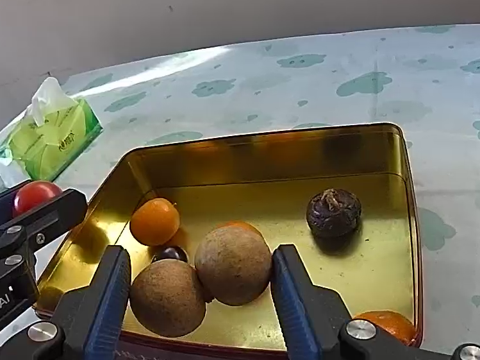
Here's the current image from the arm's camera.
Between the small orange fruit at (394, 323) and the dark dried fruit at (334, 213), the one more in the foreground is the small orange fruit.
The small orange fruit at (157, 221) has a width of 35 millimeters.
